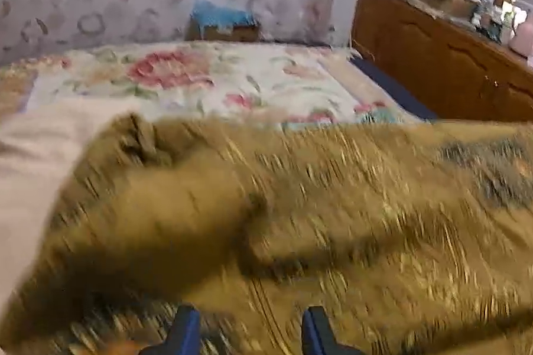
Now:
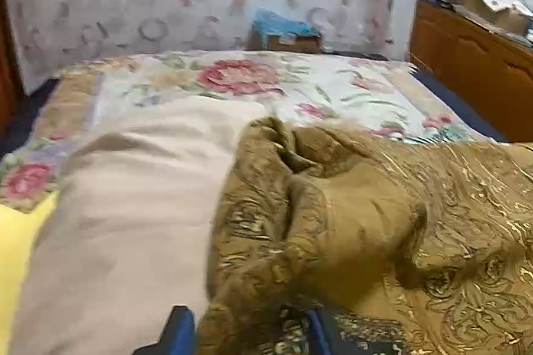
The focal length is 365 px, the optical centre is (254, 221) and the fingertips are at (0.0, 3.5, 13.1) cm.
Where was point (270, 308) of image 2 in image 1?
[73, 297]
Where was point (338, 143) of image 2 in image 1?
[189, 134]
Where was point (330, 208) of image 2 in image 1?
[128, 202]
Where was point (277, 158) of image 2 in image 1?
[119, 152]
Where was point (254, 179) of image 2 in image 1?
[87, 175]
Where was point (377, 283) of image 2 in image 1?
[214, 273]
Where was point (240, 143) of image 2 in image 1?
[91, 140]
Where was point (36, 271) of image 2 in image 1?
out of view
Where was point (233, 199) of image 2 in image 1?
[65, 197]
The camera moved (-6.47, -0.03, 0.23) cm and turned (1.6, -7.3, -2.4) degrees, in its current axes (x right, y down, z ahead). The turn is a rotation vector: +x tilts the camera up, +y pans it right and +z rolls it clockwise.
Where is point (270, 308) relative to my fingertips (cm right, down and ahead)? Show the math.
Same point in image 1: (73, 297)
Lens distortion: too large to triangulate
Estimated depth ≈ 12.9 cm
Right of the camera = (x - centre x) · depth / focal length = (270 - 254) · 12.9 / 365 = 0.6 cm
Down from the camera = (y - centre y) · depth / focal length = (308 - 221) · 12.9 / 365 = 3.1 cm
From the fingertips = (right, down, depth) - fingertips = (0.6, 3.1, 12.9) - (0.0, 3.5, 13.1) = (0.6, -0.4, -0.2) cm
Between the fingers? yes
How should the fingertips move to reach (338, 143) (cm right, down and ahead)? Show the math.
Same point in image 1: (189, 134)
Lens distortion: small
Without the rotation = (189, 134) rotated by (-1.6, 7.3, 2.4) degrees = (240, 144)
Shift in x = 240 - 338 = -98 px
Pixels from centre = 240 - 254 = -14 px
Depth = (focal length · move right - pixels from centre · move ahead) / shift = (365 · (-6.47) - (-14) · 0.23) / (-98) = (-2361.55 - (-3.22)) / (-98) = -2358.33 / (-98) = 24.1 cm
Right of the camera ≈ 5.7 cm
Down from the camera ≈ -5.4 cm
From the fingertips = (right, down, depth) - fingertips = (5.7, -5.4, 24.1) - (0.0, 3.5, 13.1) = (5.7, -8.9, 11.0) cm
Between the fingers? no
